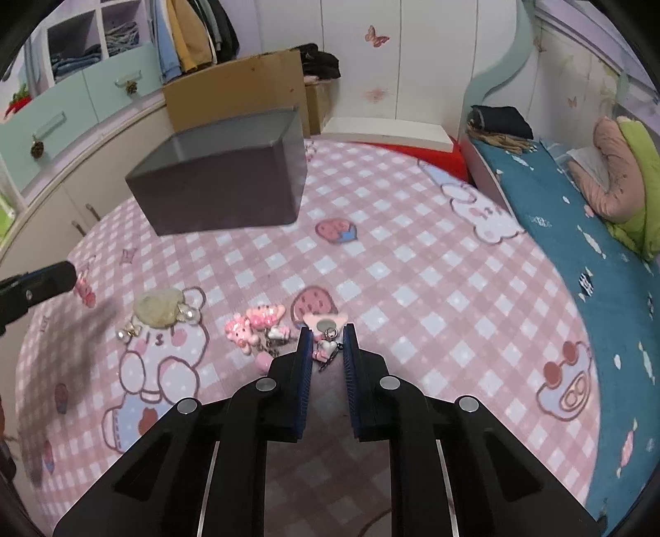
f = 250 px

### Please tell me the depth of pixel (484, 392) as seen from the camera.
Approx. 10.5 centimeters.

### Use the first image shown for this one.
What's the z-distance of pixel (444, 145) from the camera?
Approx. 100.1 centimeters.

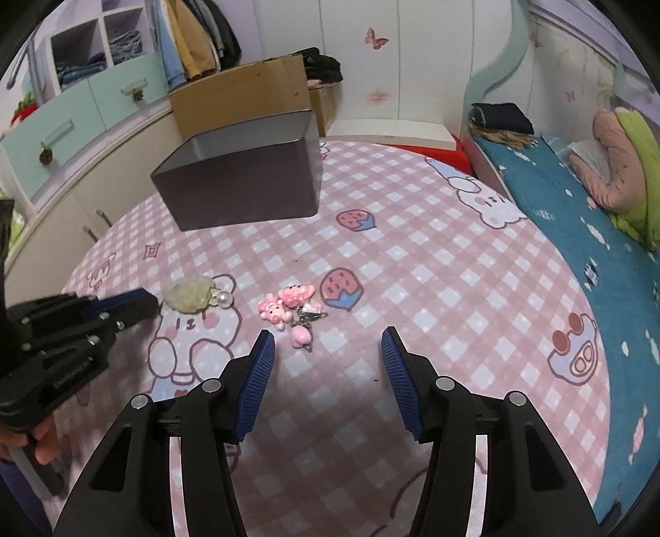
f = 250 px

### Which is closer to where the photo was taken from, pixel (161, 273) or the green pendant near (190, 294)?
The green pendant near (190, 294).

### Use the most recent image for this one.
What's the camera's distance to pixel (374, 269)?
Approx. 16.8 centimeters.

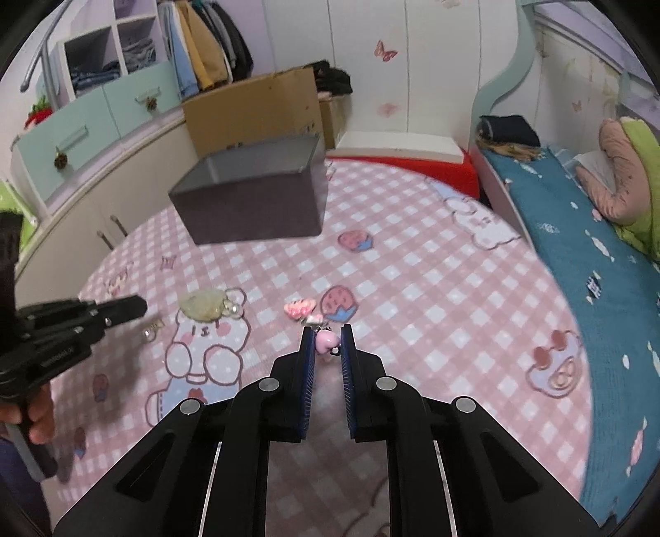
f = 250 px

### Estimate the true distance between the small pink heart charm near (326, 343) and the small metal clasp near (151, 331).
Approx. 16.8 centimeters.

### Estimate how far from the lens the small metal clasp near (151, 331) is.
Approx. 18.6 centimeters.

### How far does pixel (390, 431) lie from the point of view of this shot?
Approx. 6.3 centimeters.

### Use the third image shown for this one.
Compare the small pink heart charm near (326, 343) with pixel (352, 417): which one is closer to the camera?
Pixel (352, 417).

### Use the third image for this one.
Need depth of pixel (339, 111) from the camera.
Approx. 117.1 centimeters.

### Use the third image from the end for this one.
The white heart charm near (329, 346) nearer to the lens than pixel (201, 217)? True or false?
True.

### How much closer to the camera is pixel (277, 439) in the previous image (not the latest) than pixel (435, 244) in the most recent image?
10.1 centimeters.

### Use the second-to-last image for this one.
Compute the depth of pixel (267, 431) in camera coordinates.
Approx. 11.0 centimeters.

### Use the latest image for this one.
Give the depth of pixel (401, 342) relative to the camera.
Approx. 15.6 centimeters.

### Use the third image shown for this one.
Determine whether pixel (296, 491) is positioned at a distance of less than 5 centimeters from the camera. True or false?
False.

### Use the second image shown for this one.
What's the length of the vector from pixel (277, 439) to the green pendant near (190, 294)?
Approx. 11.3 centimeters.

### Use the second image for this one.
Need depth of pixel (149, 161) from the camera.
Approx. 69.3 centimeters.

